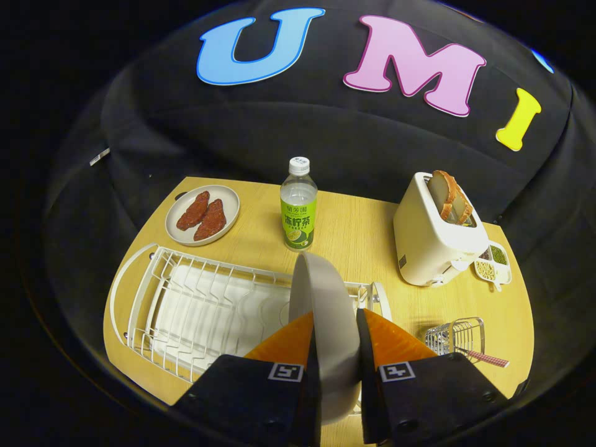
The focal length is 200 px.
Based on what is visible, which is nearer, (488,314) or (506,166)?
(488,314)

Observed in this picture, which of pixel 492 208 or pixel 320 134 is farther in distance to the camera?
pixel 492 208

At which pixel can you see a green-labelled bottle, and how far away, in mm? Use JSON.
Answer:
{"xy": [298, 205], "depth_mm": 321}

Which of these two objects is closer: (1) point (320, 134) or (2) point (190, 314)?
(2) point (190, 314)

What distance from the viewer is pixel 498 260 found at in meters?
0.346

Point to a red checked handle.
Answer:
(487,358)

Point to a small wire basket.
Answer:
(456, 338)

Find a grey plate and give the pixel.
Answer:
(322, 298)

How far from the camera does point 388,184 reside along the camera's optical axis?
0.576 metres

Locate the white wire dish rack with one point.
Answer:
[189,310]

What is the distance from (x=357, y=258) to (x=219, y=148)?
533 mm

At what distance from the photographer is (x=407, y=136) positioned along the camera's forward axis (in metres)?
0.438

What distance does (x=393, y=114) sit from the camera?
1.304 feet

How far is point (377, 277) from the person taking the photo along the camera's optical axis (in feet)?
1.234

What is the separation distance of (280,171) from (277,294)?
1.362ft

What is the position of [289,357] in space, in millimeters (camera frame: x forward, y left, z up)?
(78, 9, -72)

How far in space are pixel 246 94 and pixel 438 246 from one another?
0.576 metres

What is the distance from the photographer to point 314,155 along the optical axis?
542mm

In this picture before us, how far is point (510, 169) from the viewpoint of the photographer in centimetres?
39.5

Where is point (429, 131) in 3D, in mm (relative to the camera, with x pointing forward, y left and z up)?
(407, -332, 293)

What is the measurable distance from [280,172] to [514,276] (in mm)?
817

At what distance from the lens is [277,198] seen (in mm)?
545
